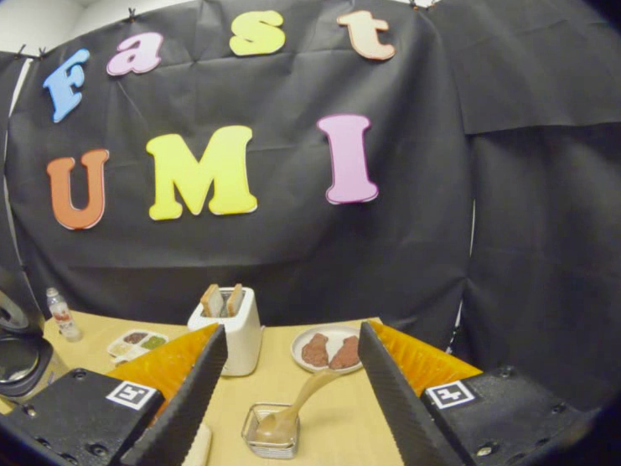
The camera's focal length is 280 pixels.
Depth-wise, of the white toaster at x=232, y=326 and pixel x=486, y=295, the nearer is the white toaster at x=232, y=326.
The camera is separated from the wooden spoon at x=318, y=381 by 31.8 cm.
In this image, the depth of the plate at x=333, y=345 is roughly 60.4 cm.
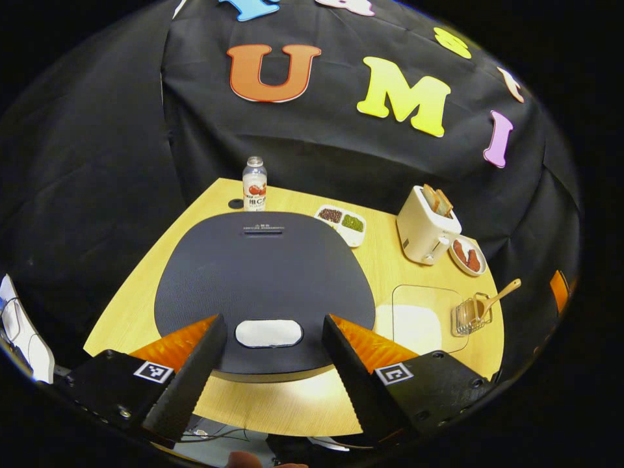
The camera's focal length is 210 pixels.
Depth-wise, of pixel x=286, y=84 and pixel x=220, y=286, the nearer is pixel x=220, y=286.
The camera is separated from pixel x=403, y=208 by 62.0 cm.
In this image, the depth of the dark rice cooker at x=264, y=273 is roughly 18.5 cm.
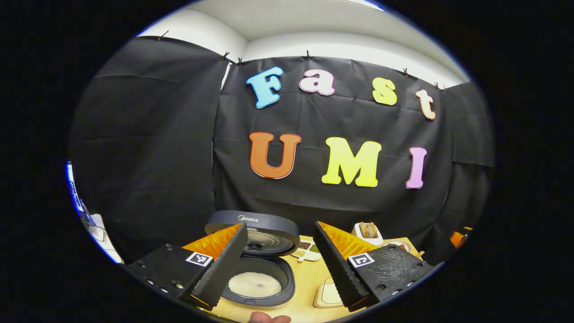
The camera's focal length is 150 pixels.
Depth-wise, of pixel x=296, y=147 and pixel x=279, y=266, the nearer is pixel x=279, y=266.
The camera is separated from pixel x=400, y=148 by 68.5 cm.
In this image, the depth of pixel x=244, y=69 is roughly 84.2 cm.
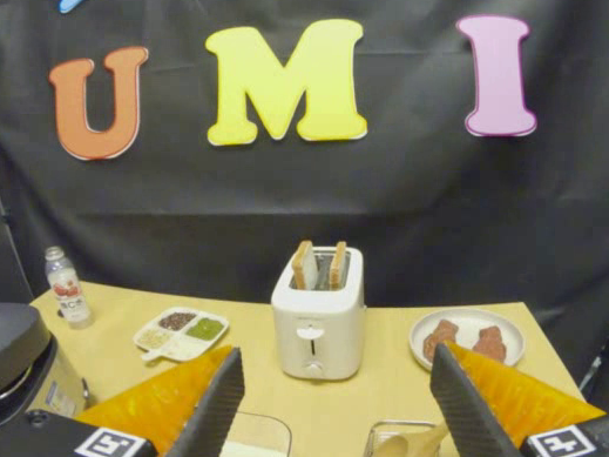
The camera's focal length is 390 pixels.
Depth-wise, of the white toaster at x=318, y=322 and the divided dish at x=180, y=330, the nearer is the white toaster.
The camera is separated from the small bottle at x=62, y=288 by 60.6 cm.
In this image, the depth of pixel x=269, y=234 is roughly 85.7 cm.
